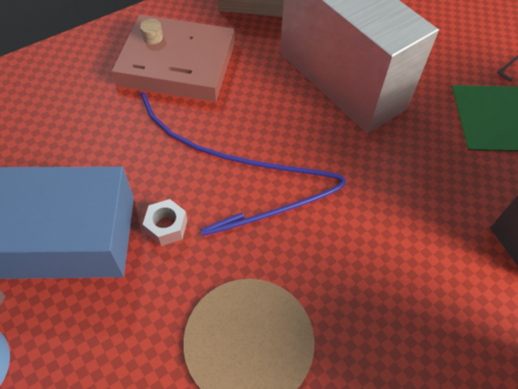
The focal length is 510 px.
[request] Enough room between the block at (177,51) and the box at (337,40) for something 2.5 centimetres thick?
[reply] Yes
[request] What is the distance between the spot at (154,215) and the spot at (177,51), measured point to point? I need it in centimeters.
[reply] 19.3
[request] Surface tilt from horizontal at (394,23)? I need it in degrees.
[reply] 0
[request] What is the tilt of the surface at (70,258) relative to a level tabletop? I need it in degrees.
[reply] 90
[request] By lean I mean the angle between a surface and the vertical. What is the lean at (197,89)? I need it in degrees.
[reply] 1
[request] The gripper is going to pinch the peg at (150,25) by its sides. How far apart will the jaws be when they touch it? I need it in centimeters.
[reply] 2.1
